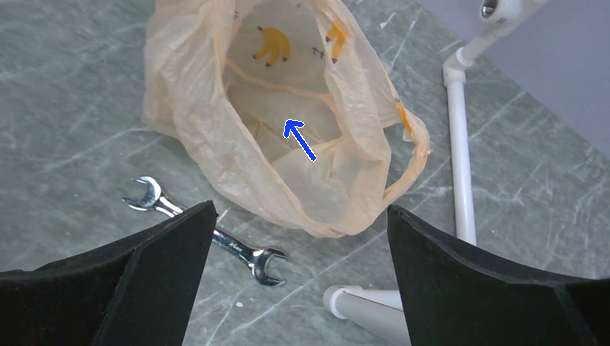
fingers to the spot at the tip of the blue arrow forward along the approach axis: 25.9 cm
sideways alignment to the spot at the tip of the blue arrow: Left by 2.8 cm
